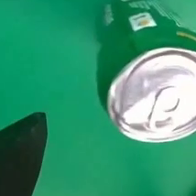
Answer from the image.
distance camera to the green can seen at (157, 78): 142 millimetres
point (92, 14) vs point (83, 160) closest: Point (92, 14)
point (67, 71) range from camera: 274 millimetres
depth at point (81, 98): 288 millimetres
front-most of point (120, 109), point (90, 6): Point (120, 109)
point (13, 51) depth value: 265 millimetres
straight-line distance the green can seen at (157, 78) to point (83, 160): 201 millimetres
